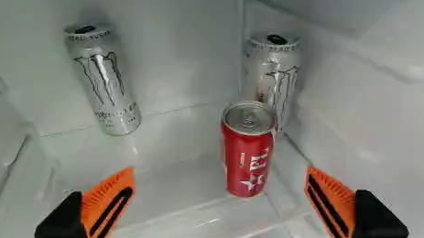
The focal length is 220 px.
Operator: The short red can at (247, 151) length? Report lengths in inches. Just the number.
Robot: 4.3
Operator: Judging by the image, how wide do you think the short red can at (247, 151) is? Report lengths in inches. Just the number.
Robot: 1.9
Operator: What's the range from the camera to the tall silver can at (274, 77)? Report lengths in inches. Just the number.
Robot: 9.2
